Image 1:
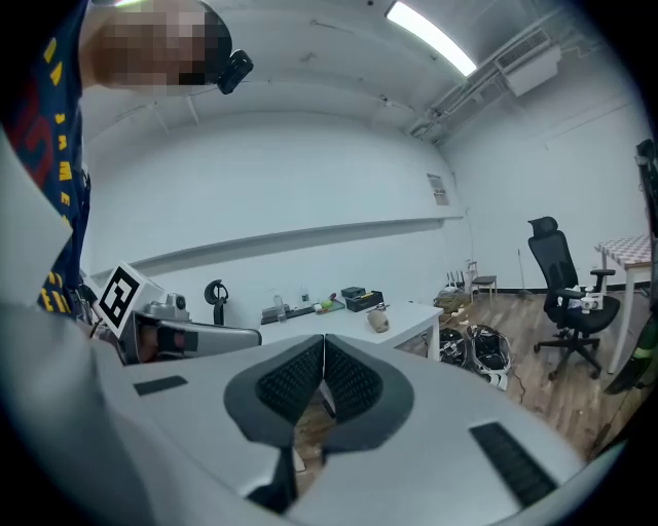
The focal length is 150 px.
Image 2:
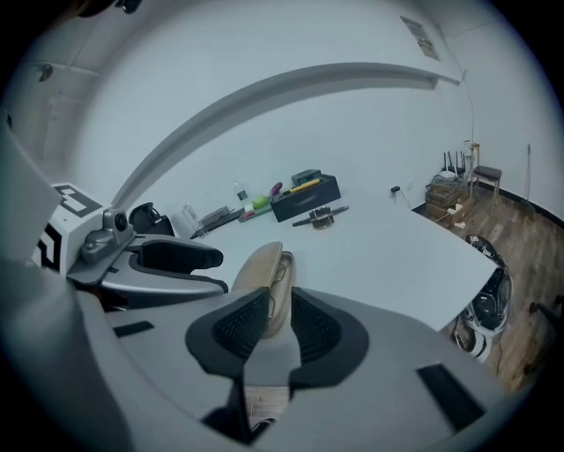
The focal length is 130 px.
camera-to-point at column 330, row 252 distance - 0.25 meters
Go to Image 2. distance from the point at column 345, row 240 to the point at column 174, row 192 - 1.27 meters
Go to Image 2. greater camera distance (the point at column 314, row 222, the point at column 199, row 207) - The point at column 199, row 207
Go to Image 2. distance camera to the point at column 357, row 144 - 0.85 meters
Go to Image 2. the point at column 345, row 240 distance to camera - 0.26 meters
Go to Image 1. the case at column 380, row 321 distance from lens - 0.67 meters
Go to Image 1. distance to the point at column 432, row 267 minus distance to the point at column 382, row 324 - 1.33 meters
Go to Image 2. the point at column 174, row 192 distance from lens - 0.93 meters
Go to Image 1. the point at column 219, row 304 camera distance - 0.90 meters
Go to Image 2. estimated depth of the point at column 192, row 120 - 0.64 meters
